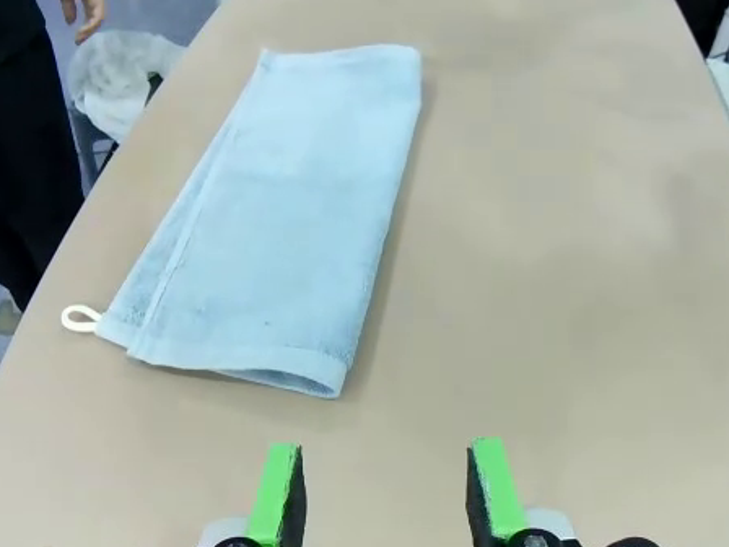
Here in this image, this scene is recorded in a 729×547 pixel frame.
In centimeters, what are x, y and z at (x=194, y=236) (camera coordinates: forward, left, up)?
(44.3, 13.1, 2.9)

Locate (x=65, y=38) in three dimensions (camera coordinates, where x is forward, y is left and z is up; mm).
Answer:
(2420, 1422, 1139)

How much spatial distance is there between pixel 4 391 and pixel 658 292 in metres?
0.49

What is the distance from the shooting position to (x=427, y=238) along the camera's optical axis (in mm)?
438

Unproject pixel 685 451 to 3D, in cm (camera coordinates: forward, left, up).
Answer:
(32.8, -20.7, -11.2)

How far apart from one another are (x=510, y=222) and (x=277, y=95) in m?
0.26

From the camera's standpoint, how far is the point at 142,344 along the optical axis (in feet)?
1.27

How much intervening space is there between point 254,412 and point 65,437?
0.13m

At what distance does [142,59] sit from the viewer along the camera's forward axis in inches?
53.22

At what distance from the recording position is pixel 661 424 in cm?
34.1

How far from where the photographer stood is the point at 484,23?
0.63m

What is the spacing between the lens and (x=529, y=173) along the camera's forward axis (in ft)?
1.57

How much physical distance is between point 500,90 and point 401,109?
10.6cm

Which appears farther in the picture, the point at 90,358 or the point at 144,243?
the point at 144,243

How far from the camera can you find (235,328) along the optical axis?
1.287 feet

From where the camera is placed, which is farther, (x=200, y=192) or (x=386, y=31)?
(x=386, y=31)

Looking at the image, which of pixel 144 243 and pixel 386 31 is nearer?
pixel 144 243

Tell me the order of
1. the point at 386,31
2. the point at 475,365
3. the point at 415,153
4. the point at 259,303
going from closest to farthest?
1. the point at 475,365
2. the point at 259,303
3. the point at 415,153
4. the point at 386,31

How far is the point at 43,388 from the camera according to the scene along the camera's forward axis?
0.37 meters

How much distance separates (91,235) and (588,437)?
40.4 centimetres

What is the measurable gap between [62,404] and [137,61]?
1.22 m

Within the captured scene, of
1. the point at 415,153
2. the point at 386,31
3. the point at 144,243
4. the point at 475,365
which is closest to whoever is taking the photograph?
the point at 475,365

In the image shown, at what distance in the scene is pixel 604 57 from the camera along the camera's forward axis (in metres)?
0.59
